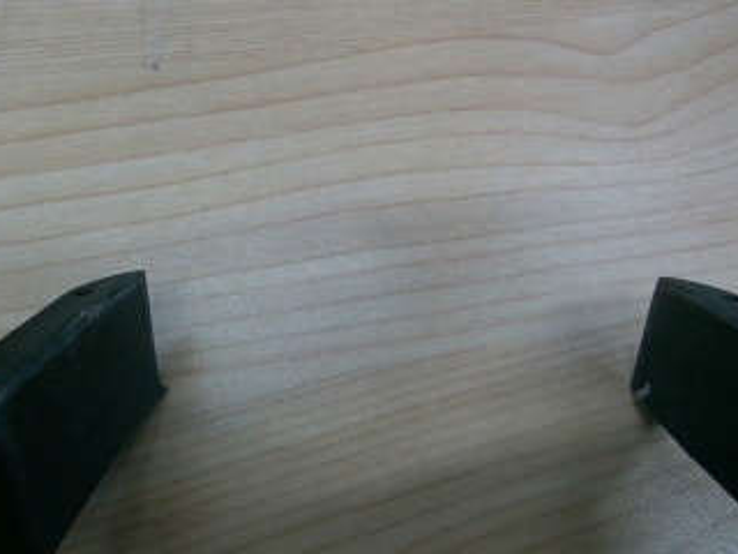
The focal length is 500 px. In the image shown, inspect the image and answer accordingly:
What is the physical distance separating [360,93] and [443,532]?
101mm

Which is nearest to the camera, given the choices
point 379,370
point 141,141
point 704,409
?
point 704,409

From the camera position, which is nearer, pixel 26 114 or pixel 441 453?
pixel 441 453

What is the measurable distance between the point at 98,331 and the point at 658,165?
4.92 inches

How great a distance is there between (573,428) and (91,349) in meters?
0.08

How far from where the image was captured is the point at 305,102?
12.6 cm

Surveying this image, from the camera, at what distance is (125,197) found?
11.2 centimetres

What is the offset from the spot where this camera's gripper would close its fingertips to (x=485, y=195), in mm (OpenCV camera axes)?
(22, -26, 3)

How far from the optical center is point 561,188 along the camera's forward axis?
0.12 metres

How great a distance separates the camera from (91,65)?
12.9cm

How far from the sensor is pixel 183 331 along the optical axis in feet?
0.33

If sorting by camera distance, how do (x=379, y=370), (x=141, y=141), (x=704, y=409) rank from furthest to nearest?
1. (x=141, y=141)
2. (x=379, y=370)
3. (x=704, y=409)

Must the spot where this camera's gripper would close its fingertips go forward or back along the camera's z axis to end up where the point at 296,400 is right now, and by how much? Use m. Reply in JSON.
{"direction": "back", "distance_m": 0.019}

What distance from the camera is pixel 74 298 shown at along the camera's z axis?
72 mm

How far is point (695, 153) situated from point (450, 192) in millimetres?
62

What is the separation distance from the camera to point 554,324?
104 millimetres

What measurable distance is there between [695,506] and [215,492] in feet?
0.28

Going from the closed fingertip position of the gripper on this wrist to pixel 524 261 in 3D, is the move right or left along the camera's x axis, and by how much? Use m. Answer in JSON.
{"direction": "right", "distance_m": 0.029}

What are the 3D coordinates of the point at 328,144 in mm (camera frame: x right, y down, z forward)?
(-10, -32, 121)

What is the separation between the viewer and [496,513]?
89 mm

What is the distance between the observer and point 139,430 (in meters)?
0.09

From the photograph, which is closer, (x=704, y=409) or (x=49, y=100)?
(x=704, y=409)

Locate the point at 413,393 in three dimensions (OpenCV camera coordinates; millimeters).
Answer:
(9, 22, 97)

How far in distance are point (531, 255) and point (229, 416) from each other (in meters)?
0.07

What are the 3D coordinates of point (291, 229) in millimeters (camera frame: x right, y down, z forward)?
(-17, -10, 111)

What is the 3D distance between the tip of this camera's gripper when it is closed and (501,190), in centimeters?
3.8

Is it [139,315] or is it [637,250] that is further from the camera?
[637,250]
